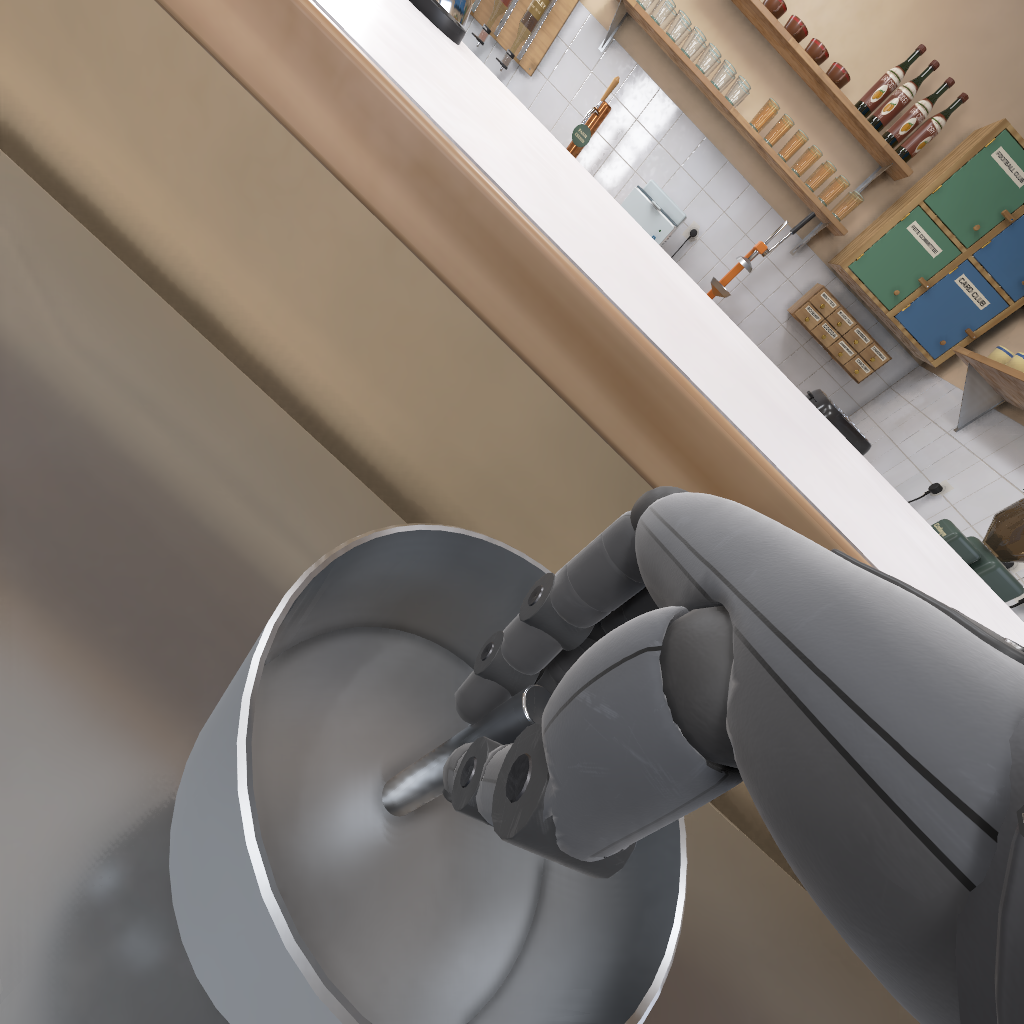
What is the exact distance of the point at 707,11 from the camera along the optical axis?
2.311m

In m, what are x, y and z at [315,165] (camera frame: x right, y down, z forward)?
(-0.145, -0.256, 0.397)

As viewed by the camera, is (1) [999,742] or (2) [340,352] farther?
(2) [340,352]

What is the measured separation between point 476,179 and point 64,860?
30.8cm

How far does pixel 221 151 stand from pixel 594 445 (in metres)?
0.366

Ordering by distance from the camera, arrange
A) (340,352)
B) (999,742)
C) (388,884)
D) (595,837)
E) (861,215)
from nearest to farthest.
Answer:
1. (999,742)
2. (595,837)
3. (388,884)
4. (340,352)
5. (861,215)

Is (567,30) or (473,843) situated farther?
(567,30)

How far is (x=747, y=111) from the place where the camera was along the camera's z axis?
2412 millimetres

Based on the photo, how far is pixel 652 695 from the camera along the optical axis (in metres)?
0.082

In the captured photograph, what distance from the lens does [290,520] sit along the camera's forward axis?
389 millimetres

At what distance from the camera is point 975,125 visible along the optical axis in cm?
221.1

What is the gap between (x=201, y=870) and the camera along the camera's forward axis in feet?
0.431

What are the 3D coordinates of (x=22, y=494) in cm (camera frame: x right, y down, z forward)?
(-26.1, -0.9, 28.7)

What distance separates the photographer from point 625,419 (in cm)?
21.2

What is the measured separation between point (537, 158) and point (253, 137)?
0.744 feet

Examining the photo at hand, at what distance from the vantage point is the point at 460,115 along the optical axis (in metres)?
0.240

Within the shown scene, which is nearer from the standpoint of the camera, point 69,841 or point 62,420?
point 69,841

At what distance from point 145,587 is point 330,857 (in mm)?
199

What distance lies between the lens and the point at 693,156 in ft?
8.323

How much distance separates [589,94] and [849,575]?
3.198m

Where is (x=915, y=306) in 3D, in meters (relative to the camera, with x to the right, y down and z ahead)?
(1.731, -0.881, 2.306)

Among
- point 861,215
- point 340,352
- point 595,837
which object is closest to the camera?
point 595,837

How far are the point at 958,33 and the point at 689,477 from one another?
3.155 m
